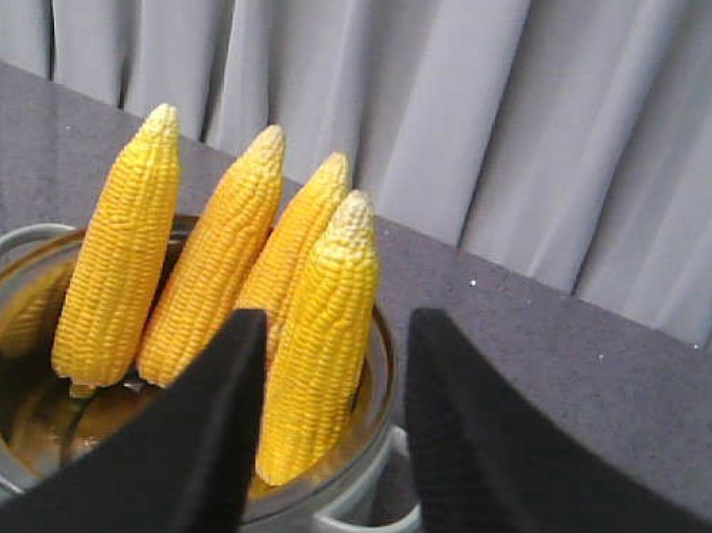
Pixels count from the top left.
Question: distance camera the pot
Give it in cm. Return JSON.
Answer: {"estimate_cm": 41.1}

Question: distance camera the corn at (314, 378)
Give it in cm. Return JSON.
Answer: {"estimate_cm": 37.7}

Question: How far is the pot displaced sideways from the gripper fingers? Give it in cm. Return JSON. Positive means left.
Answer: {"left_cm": 18.5}

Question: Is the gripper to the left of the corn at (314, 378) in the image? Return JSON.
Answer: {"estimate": false}

